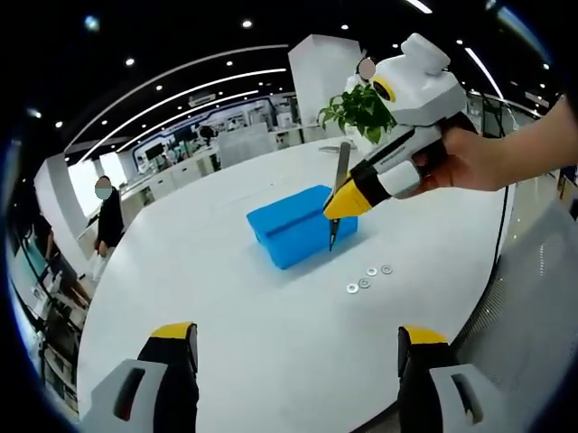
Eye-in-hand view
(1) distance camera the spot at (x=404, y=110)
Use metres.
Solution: 0.123 m.
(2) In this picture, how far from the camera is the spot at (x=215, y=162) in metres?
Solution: Roughly 2.970 m from the viewpoint.
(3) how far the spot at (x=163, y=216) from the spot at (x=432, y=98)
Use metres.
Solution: Around 0.817 m, point to point.
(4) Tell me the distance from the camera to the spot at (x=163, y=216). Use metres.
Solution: 0.605 m, roughly.
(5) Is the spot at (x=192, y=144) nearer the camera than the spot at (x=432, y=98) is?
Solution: No
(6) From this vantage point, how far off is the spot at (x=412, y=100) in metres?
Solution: The depth is 0.099 m.
